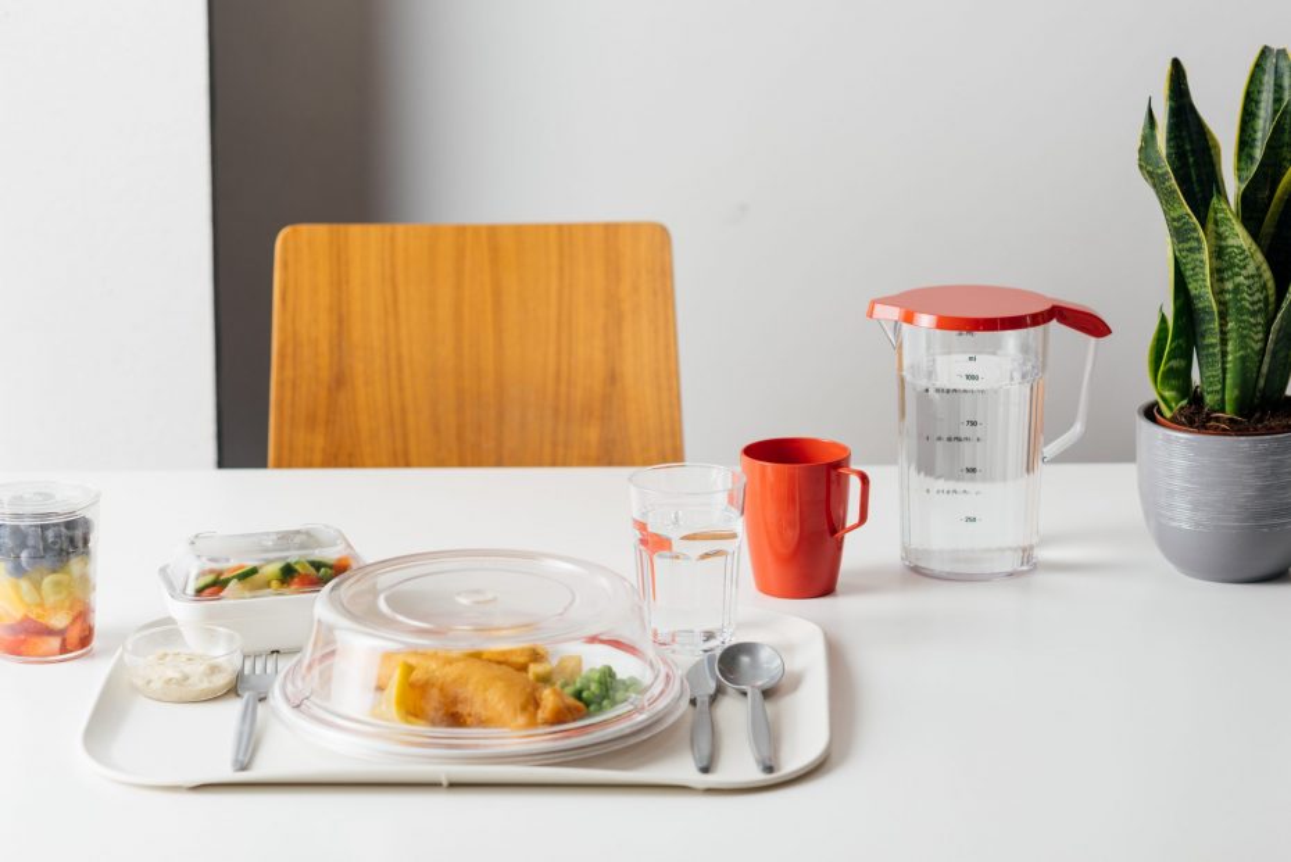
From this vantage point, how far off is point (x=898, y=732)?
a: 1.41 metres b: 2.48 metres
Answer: a
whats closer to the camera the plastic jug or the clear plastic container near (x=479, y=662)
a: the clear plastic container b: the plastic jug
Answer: a
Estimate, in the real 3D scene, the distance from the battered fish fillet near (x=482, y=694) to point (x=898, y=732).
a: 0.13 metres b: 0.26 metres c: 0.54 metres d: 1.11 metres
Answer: b
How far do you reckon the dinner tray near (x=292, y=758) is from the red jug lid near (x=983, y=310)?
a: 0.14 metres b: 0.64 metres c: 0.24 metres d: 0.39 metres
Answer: b
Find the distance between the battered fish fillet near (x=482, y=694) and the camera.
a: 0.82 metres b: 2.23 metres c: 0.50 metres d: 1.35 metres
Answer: d
